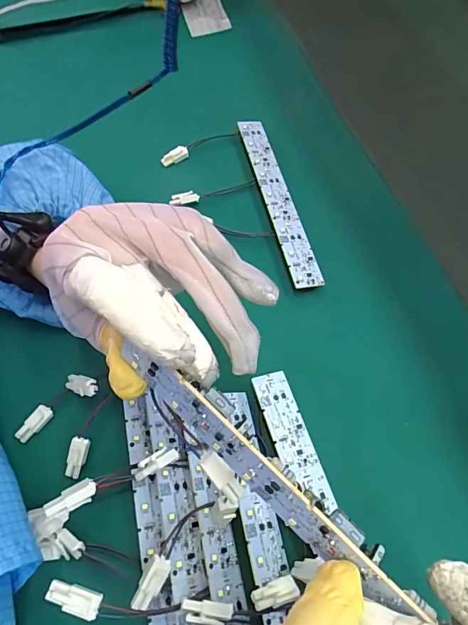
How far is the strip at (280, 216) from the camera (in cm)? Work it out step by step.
Edge pixels: (250, 120), (311, 288)
Real size ≈ 15.2 cm
Size in the image = √((311 - 250)² + (288 - 120)²) = 179 px
Focal length ≈ 400 px
Distance from the camera = focal length · real size / size in the image = 400 · 15.2 / 179 = 34.0 cm
